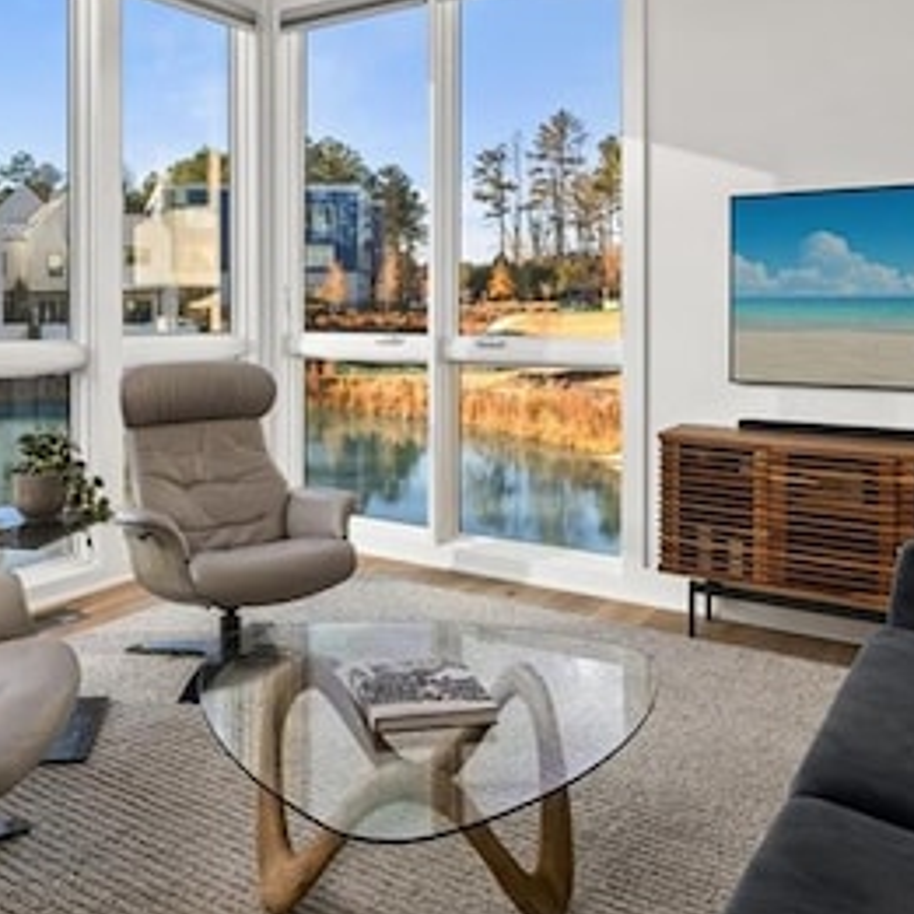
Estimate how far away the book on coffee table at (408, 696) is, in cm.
217.0
